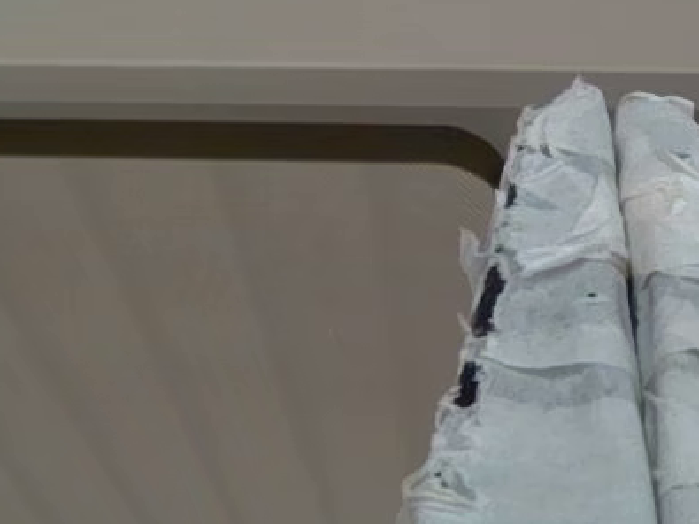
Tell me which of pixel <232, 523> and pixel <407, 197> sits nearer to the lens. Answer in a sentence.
Pixel <407, 197> is nearer.

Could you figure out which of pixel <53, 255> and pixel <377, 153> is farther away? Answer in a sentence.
Pixel <53, 255> is farther.

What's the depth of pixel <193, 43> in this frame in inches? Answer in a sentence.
That's 12.3 inches.

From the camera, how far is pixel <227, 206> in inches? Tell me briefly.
Somewhere near 13.5 inches.

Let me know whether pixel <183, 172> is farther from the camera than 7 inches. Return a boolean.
true

